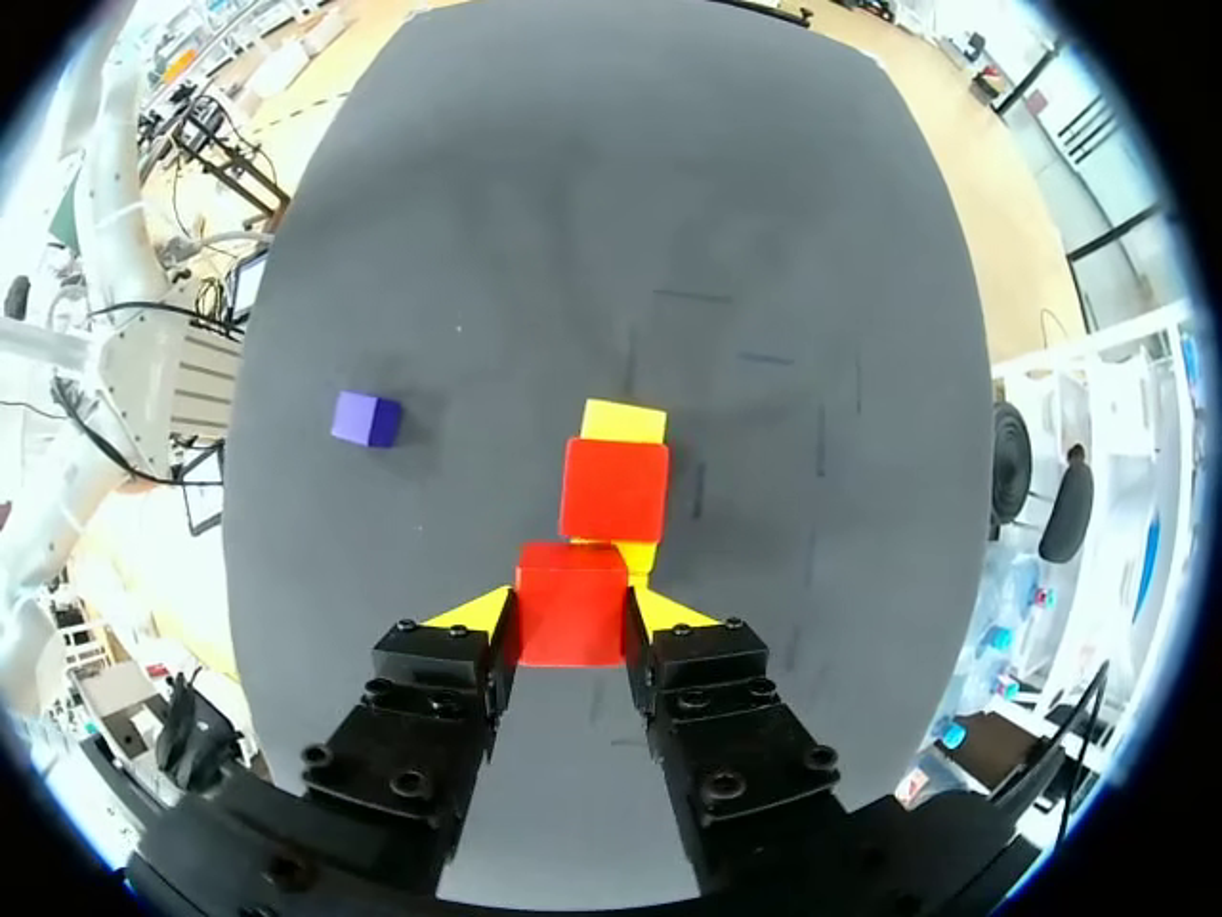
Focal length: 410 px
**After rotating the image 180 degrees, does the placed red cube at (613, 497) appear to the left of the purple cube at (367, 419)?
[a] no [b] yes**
b

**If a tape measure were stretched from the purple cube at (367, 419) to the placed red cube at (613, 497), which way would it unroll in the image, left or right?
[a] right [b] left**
a

